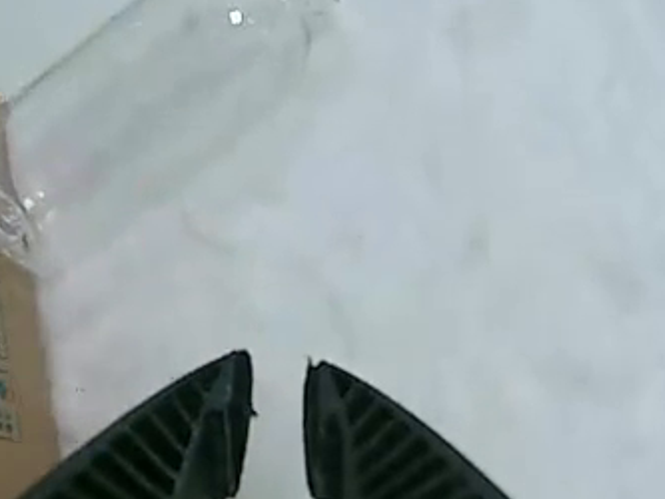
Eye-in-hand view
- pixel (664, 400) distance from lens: 19.5cm
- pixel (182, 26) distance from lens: 28.0cm
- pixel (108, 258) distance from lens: 25.8cm
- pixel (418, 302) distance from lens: 22.2cm
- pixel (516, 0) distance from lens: 24.4cm
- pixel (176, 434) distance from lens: 11.9cm
